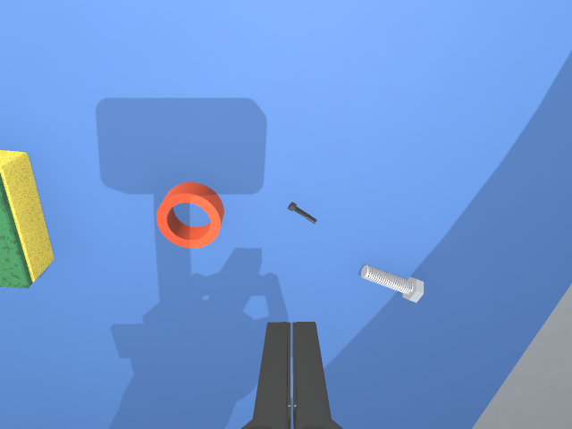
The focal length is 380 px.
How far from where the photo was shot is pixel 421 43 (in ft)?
0.78

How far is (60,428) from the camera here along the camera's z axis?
1.421 feet

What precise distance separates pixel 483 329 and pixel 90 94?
386 millimetres

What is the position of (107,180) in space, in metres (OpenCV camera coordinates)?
(-0.134, -0.026, 0.282)

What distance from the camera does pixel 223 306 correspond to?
343 millimetres

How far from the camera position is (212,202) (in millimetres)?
273

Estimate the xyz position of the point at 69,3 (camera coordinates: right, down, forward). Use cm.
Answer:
(-13.0, -12.7, 22.6)

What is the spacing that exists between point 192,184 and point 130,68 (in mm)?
87

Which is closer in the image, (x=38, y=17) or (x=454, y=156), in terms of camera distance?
(x=38, y=17)

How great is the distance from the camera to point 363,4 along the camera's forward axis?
8.94 inches

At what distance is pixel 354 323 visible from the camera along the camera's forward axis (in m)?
0.35

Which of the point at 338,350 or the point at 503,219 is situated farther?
the point at 338,350

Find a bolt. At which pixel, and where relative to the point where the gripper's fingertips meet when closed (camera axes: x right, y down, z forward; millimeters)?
(301, 212), offset (10, -43, 160)

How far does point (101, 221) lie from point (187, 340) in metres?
0.14

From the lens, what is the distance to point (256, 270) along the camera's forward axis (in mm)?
324

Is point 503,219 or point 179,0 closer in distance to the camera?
point 179,0

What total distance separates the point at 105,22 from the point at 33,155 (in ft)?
0.37

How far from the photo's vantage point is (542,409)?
1.50m
